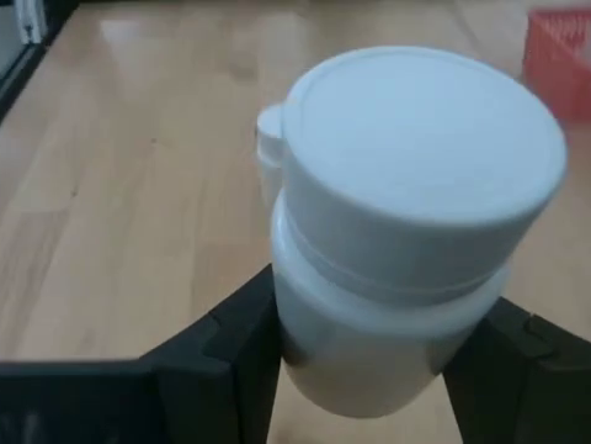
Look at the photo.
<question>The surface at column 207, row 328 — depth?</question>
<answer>Approx. 0.068 metres</answer>
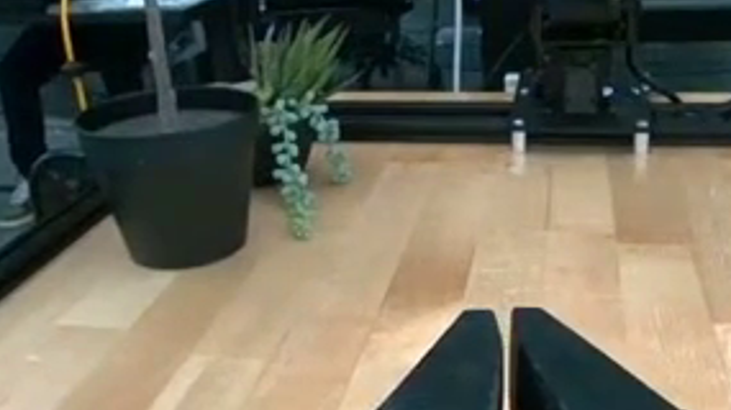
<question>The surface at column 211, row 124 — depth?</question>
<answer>Approx. 0.510 metres</answer>
